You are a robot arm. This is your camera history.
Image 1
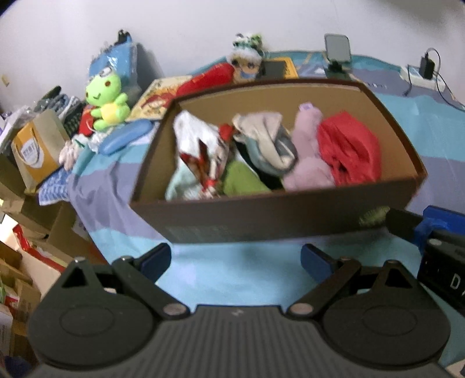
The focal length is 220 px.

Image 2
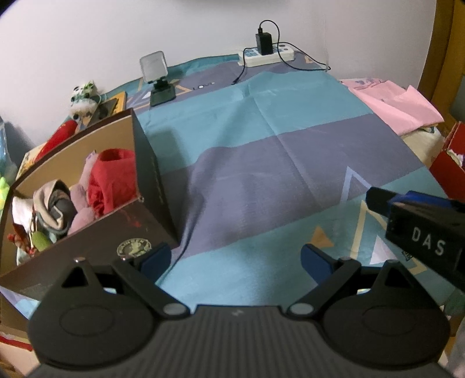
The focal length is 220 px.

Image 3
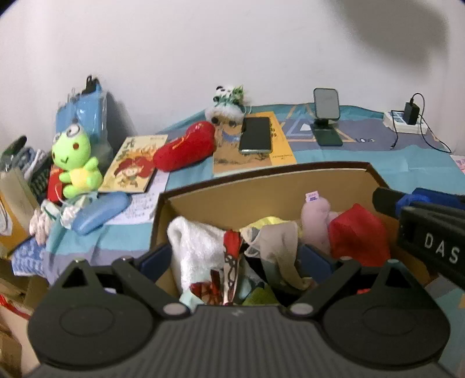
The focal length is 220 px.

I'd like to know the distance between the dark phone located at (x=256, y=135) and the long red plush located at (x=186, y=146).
16.7 cm
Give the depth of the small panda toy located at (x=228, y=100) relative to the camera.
52.3 cm
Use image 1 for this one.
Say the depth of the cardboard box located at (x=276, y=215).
20.3 cm
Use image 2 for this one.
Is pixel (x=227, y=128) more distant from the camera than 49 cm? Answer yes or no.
no
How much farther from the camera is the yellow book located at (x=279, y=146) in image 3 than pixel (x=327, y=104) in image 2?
7.6 cm
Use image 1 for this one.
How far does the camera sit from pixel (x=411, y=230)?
14.4 cm
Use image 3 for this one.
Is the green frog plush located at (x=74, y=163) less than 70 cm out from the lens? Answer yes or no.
yes
